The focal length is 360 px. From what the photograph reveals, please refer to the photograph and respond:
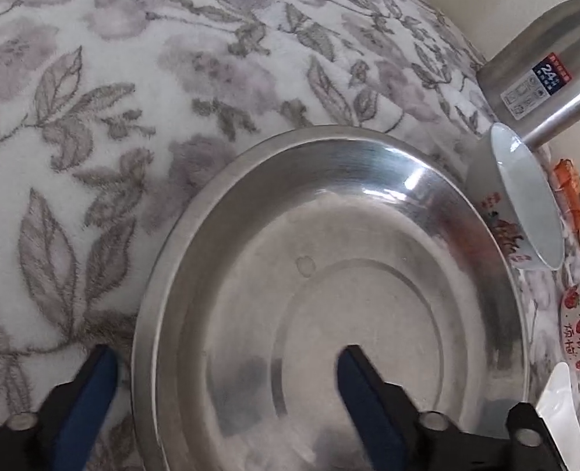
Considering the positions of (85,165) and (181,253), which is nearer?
(181,253)

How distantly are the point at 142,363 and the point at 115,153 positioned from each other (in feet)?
0.33

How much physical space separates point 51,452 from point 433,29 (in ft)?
1.70

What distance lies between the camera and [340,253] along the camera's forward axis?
0.603 feet

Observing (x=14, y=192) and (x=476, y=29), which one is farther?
(x=476, y=29)

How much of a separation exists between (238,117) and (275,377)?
0.13 meters

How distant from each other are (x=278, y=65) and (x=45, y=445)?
23.1cm

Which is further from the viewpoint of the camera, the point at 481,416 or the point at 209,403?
the point at 481,416

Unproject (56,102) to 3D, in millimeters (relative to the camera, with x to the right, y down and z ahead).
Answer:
(-114, -71, 144)

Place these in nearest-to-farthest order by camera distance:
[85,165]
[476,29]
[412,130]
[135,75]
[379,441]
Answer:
1. [379,441]
2. [85,165]
3. [135,75]
4. [412,130]
5. [476,29]

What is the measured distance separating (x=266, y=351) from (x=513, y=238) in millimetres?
168

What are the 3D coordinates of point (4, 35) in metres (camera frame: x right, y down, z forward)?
(-0.166, -0.130, 0.140)

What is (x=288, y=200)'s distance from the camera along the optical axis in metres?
0.17

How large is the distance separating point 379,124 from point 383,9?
212 mm

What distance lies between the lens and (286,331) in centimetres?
15.6

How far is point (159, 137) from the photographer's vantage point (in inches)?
6.34

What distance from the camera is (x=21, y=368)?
0.330ft

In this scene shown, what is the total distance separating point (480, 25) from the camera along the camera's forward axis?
0.43 m

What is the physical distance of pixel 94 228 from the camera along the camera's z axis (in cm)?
13.3

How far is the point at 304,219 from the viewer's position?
0.593 feet

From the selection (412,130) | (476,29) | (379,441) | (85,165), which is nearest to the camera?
(379,441)

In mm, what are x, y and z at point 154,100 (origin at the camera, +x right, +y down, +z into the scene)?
(-68, -72, 167)

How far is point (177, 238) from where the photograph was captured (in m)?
0.12
